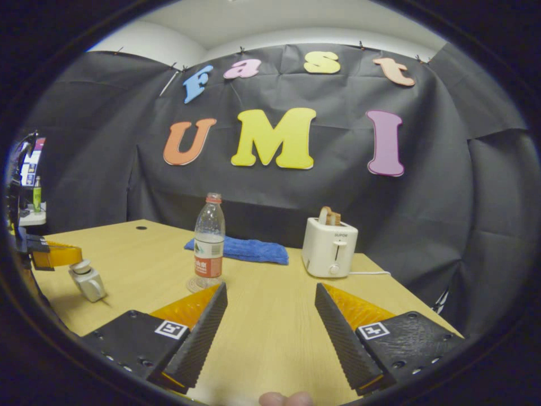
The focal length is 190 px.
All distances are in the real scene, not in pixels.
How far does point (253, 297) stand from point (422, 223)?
0.728 m

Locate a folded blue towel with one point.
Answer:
[244,250]

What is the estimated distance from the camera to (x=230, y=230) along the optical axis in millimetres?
837

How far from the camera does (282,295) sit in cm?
35.6

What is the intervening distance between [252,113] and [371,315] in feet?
3.114

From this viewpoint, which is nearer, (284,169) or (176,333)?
(176,333)

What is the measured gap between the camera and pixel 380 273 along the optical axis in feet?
1.619

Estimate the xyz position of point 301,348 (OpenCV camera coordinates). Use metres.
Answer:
(0.047, 0.235, 0.184)

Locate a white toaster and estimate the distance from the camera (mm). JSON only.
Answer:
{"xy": [329, 248], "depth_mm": 465}

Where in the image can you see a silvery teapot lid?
(83, 267)

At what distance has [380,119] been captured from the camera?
2.065ft

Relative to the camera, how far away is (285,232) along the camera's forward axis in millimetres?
769

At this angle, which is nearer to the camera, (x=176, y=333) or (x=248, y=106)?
(x=176, y=333)

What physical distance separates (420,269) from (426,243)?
0.137m

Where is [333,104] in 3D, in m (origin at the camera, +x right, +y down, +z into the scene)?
(0.283, -0.513, 0.701)

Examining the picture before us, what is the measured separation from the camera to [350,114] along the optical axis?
67.9cm

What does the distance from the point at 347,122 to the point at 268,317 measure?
2.705ft

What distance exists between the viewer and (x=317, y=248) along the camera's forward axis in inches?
18.75

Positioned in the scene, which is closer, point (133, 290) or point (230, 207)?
point (133, 290)

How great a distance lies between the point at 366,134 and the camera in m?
0.658

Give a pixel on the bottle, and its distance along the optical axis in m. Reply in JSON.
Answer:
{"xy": [208, 242], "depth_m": 0.319}
